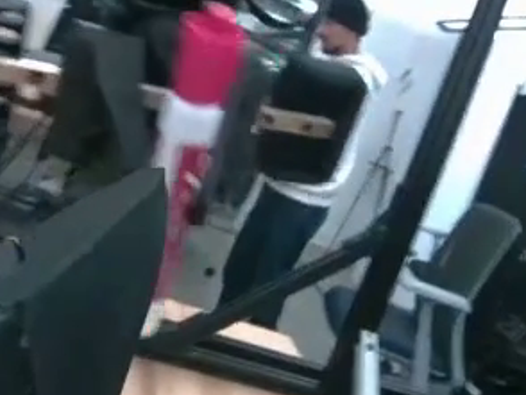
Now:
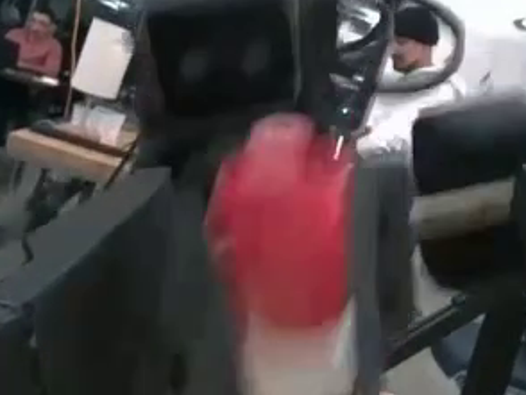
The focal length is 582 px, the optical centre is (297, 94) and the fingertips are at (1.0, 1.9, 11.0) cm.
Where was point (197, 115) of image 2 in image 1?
[154, 2]
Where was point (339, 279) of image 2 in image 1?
[226, 91]
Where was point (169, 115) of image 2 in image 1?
out of view
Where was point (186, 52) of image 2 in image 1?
out of view
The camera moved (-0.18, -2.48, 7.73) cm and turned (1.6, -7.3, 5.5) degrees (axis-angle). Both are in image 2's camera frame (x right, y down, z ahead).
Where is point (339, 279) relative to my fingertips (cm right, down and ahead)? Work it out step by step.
In image 1: (226, 91)
Lens distortion: small
Without the rotation = (226, 91) rotated by (-1.6, 7.3, -5.5) degrees = (301, 110)
Disparity in y = 110 − 279 = -169 px
Pixels from centre = 110 − 94 = 16 px
Depth = (focal length × move down − pixels from centre × move ahead) / disparity = (582 × (-2.48) − 16 × 7.73) / (-169) = (-1443.36 − 123.68) / (-169) = -1567.04 / (-169) = 9.3 cm
Right of the camera = (x − centre x) × depth / focal length = (339 − 297) × 9.3 / 582 = 0.7 cm
Down from the camera = (y − centre y) × depth / focal length = (279 − 94) × 9.3 / 582 = 3.0 cm
From the fingertips = (right, down, depth) − fingertips = (0.7, 3.0, 9.3) − (1.0, 1.9, 11.0) = (-0.3, 1.1, -1.7) cm
Between the fingers? yes
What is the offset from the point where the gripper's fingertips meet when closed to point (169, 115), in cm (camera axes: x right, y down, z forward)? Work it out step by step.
In image 1: out of view, so can't triangulate
Estimated depth ≈ 18.1 cm
Right of the camera = (x − centre x) × depth / focal length = (169 − 297) × 18.1 / 582 = -4.0 cm
Down from the camera = (y − centre y) × depth / focal length = (115 − 94) × 18.1 / 582 = 0.7 cm
From the fingertips = (right, down, depth) − fingertips = (-4.0, 0.7, 18.1) − (1.0, 1.9, 11.0) = (-5.0, -1.2, 7.1) cm
Between the fingers? no
